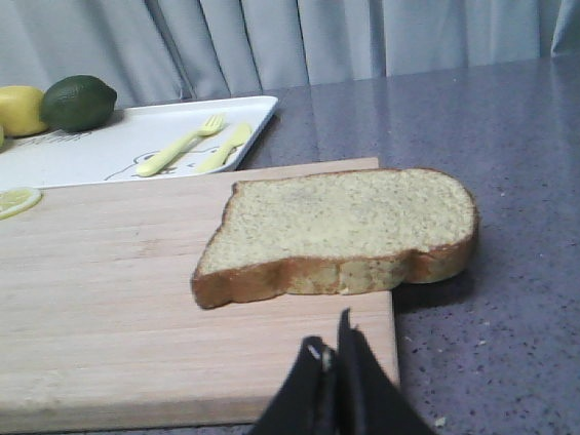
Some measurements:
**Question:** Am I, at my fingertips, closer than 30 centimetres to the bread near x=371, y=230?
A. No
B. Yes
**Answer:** B

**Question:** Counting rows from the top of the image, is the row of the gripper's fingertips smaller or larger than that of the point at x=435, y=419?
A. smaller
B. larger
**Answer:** A

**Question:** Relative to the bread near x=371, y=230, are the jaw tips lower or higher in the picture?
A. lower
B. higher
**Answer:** A

